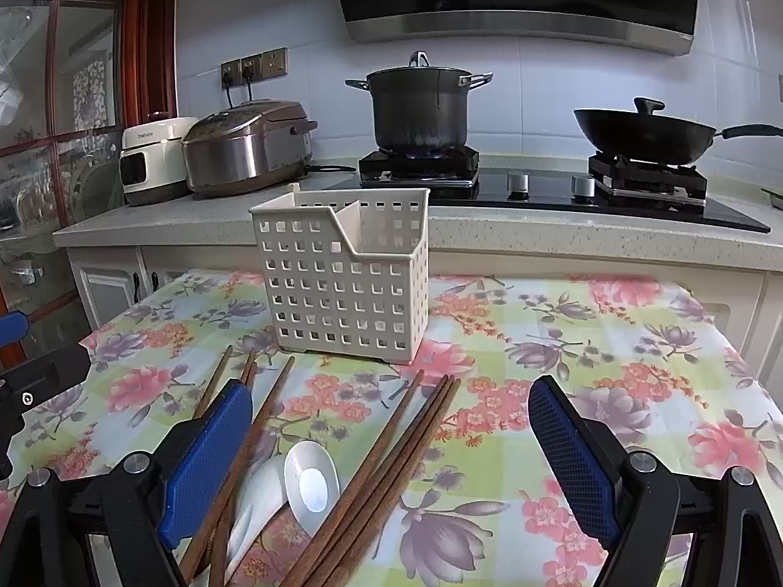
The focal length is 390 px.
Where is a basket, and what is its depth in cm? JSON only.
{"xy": [342, 256], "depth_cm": 32.1}
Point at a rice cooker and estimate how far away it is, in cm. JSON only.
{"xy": [154, 174], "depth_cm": 85.2}
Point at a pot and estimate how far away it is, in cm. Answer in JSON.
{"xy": [419, 104], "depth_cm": 64.3}
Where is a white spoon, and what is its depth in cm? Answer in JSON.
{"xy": [311, 485], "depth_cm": 20.9}
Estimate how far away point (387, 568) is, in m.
0.167
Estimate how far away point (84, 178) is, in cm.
114.0
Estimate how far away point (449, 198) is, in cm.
58.5
